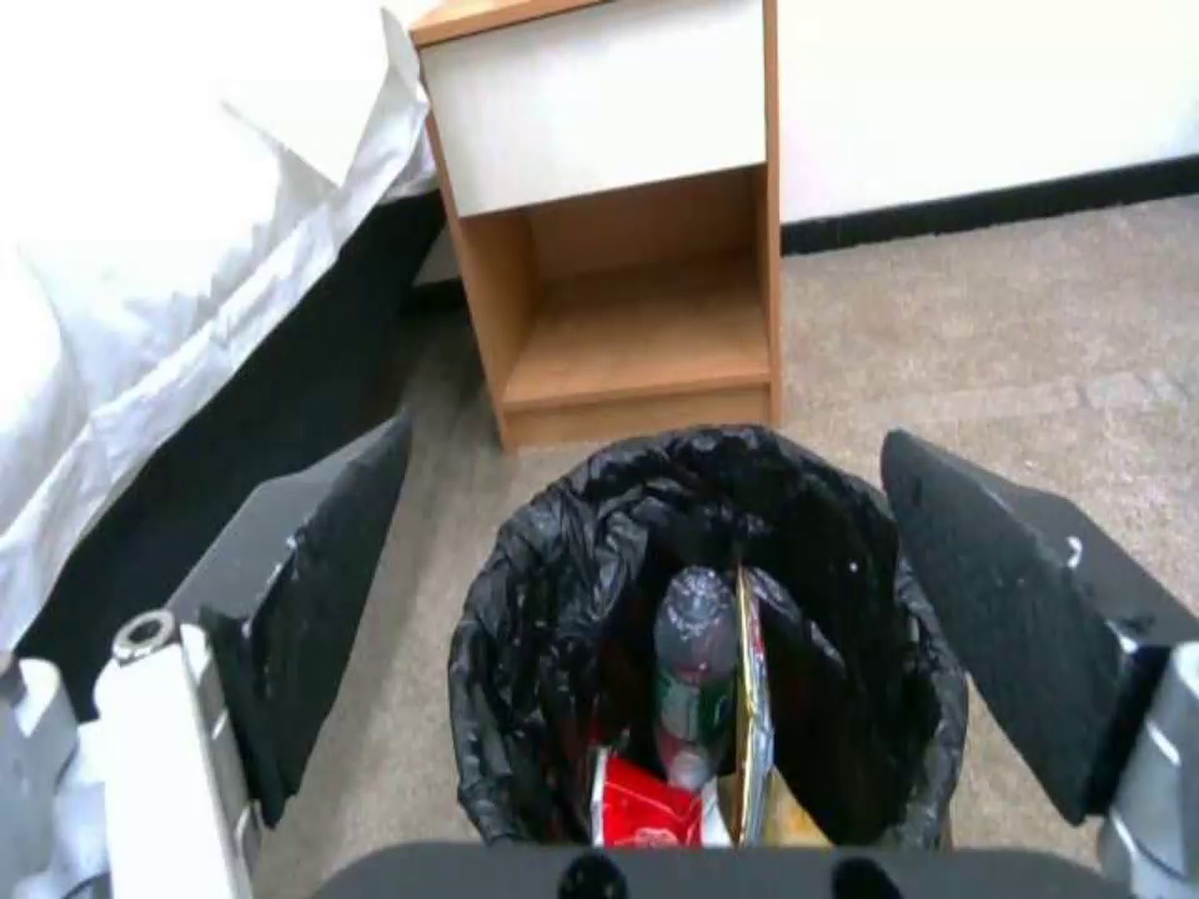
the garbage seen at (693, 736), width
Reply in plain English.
My estimate is 5cm.
